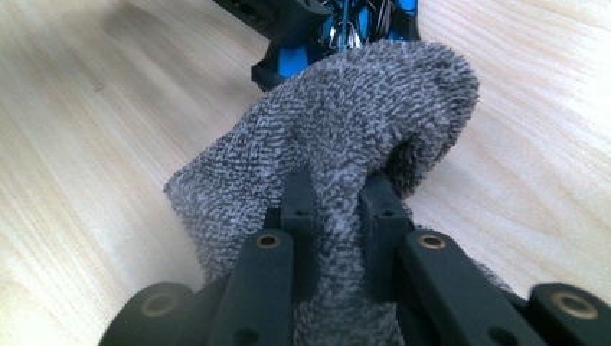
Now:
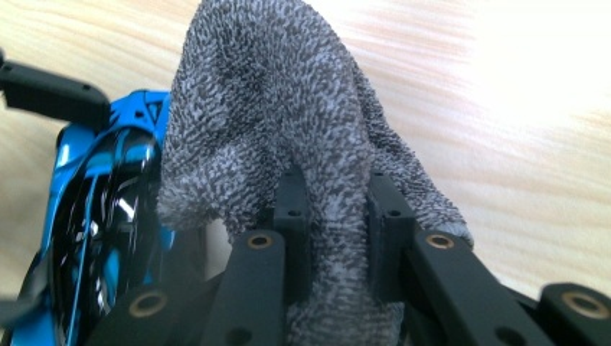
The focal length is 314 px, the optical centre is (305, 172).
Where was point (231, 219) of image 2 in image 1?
on the gripper
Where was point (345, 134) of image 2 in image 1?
moved
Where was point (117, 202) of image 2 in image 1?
out of view
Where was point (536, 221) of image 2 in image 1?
out of view
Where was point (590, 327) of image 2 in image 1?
on the gripper
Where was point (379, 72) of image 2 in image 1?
out of view
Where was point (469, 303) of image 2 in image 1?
on the gripper
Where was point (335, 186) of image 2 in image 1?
moved
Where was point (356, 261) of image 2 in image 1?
moved
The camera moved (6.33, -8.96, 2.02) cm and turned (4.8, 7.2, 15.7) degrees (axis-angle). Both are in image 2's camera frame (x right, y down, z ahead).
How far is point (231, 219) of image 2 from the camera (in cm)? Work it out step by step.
Match in image 1: it moves with the camera, so can't triangulate
Depth: about 8.0 cm
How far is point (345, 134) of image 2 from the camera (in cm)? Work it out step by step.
Match in image 1: it moved, so can't triangulate
Depth: about 7.3 cm
